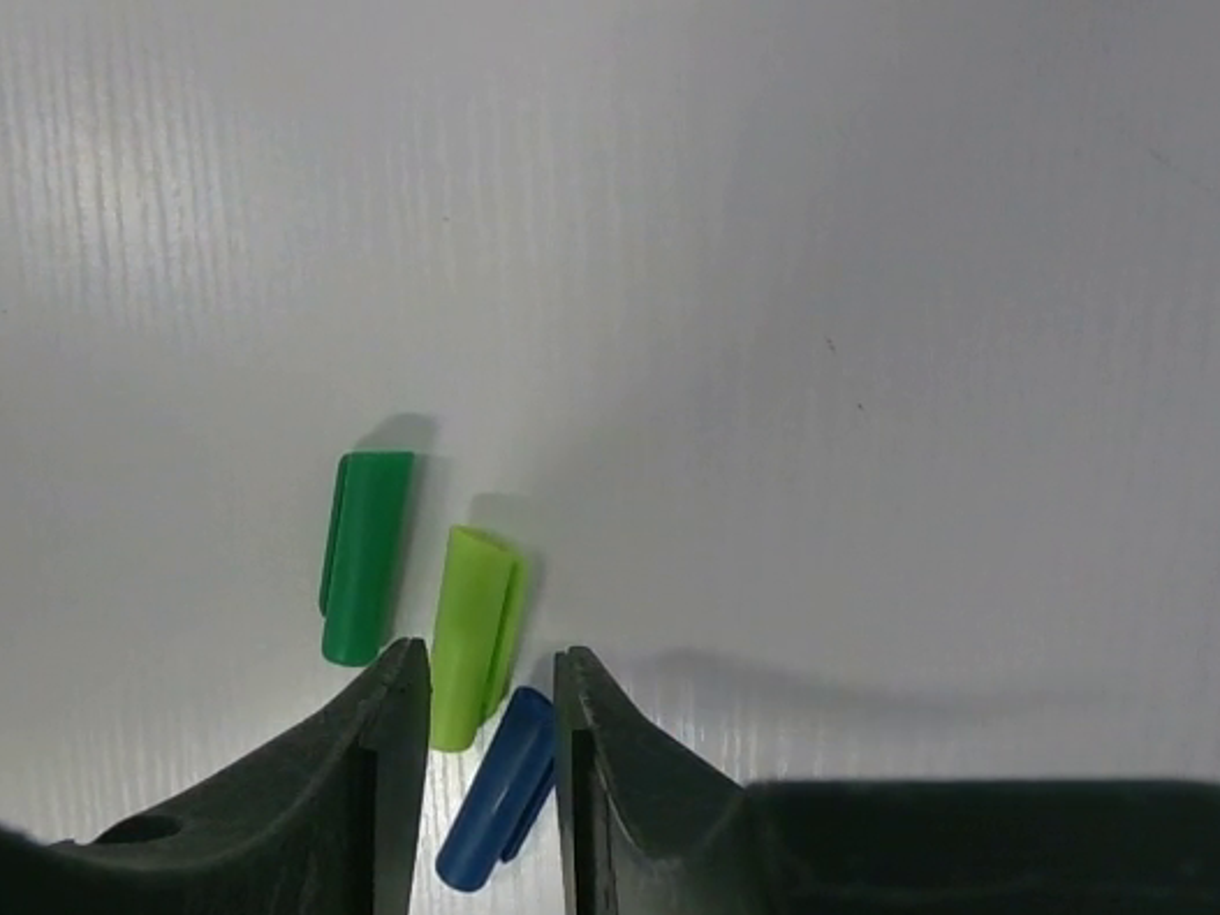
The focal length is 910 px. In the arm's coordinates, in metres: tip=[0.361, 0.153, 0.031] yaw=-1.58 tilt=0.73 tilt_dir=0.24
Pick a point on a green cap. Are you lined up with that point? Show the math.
Green cap: pixel (373, 485)
Going straight down, the gripper lands at: (531, 622)
Error right in the image ≈ -0.027 m
Error up in the image ≈ 0.026 m
Image right, in the arm's axes = (cos(yaw), sin(yaw)) = (cos(-1.58), sin(-1.58)) = (-0.009, -1.000)
Image up, in the arm's axes = (-sin(yaw), cos(yaw)) = (1.000, -0.009)
Move = error right * image right + error up * image up = -0.027 * (-0.009, -1.000) + 0.026 * (1.000, -0.009) = (0.026, 0.027) m
New position = tip + move = (0.361, 0.153) + (0.026, 0.027) = (0.387, 0.180) m
Length of the move = sqrt(0.026^2 + 0.027^2) = 0.037 m
Lined up (within 0.02 m)? 0.037 >= 0.02, so no
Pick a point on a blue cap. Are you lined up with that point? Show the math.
Blue cap: pixel (517, 777)
Going straight down, the gripper lands at: (531, 622)
Error right in the image ≈ -0.002 m
Error up in the image ≈ -0.029 m
Image right, in the arm's axes = (cos(yaw), sin(yaw)) = (cos(-1.58), sin(-1.58)) = (-0.009, -1.000)
Image up, in the arm's axes = (-sin(yaw), cos(yaw)) = (1.000, -0.009)
Move = error right * image right + error up * image up = -0.002 * (-0.009, -1.000) + (-0.029) * (1.000, -0.009) = (-0.029, 0.002) m
New position = tip + move = (0.361, 0.153) + (-0.029, 0.002) = (0.332, 0.155) m
Length of the move = sqrt((-0.029)^2 + 0.002^2) = 0.029 m
Lined up (within 0.02 m)? 0.029 >= 0.02, so no
